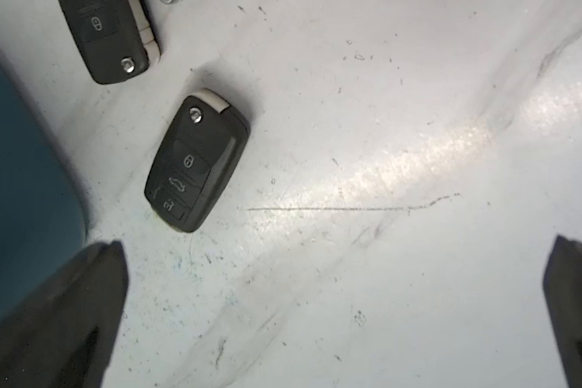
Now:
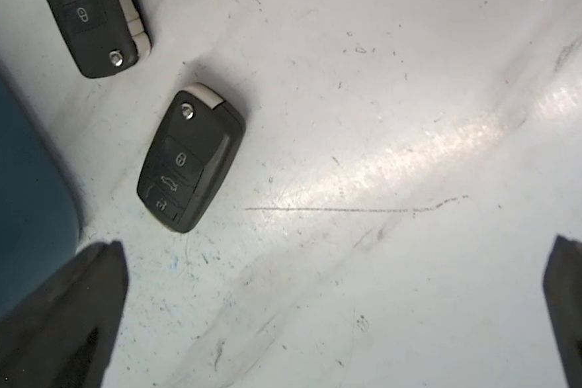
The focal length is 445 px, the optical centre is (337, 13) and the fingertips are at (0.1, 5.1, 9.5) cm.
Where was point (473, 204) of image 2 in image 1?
[464, 202]
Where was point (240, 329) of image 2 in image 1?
[241, 327]
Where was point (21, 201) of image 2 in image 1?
[32, 203]
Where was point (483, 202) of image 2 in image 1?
[473, 200]
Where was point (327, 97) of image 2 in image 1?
[328, 102]
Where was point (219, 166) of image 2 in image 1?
[225, 168]
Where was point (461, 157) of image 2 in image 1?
[452, 157]
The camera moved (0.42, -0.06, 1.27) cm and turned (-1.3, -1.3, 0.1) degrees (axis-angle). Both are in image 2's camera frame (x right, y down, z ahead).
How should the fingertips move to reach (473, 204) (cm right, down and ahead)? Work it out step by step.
Same point in image 1: (464, 202)
Lens distortion: small, but non-square pixels can throw off triangulation
Estimated depth ≈ 17.4 cm
Right of the camera ≈ 5.3 cm
Down from the camera ≈ 7.0 cm
Offset = (right, down, depth) - fingertips = (5.3, 7.0, 17.4) - (0.1, 5.1, 9.5) = (5.2, 1.9, 7.9) cm
Between the fingers? no
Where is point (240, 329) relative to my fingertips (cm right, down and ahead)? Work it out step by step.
Same point in image 1: (241, 327)
Lens distortion: small
Corrected for the turn = (241, 327) rotated by (1.3, 1.3, -0.1) degrees = (253, 311)
Parallax in y = 311 - 329 = -18 px
Pixels from centre = 311 - 13 = 298 px
Depth = (focal length × move down - pixels from centre × move ahead) / parallax = (445 × (-0.06) - 298 × 1.27) / (-18) = (-26.7 - 378.46) / (-18) = -405.16 / (-18) = 22.5 cm
Right of the camera ≈ -4.9 cm
Down from the camera ≈ 14.9 cm
Offset = (right, down, depth) - fingertips = (-4.9, 14.9, 22.5) - (0.1, 5.1, 9.5) = (-5.0, 9.8, 13.0) cm
Between the fingers? no
